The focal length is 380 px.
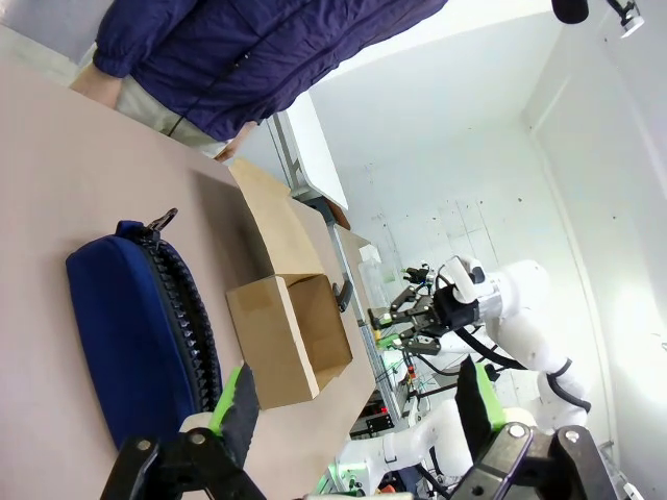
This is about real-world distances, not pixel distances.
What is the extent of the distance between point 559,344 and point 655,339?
2438 millimetres

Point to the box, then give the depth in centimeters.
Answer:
(287,333), 50.7 centimeters

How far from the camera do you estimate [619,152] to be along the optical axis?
194.8 cm

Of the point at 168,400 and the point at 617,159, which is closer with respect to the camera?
the point at 168,400

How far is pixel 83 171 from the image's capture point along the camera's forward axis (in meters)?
0.34

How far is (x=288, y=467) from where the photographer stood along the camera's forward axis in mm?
521

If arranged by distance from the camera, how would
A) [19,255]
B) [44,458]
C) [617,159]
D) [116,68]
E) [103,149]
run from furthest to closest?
[617,159] → [116,68] → [103,149] → [19,255] → [44,458]

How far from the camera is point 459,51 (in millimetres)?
2013

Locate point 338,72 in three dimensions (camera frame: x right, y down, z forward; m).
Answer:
(0.025, -1.013, 1.925)

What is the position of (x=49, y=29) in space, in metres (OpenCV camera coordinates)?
(-1.170, -0.931, 1.024)

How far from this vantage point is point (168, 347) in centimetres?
27.4

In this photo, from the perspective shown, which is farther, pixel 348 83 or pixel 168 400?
pixel 348 83

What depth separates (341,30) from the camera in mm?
566

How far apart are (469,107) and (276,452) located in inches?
121.62

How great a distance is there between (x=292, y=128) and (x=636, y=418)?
3.70 metres

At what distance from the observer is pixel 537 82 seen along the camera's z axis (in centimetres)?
259.9

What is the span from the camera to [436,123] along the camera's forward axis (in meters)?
3.05

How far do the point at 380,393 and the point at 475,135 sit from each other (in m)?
2.64

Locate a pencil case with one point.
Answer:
(142, 333)
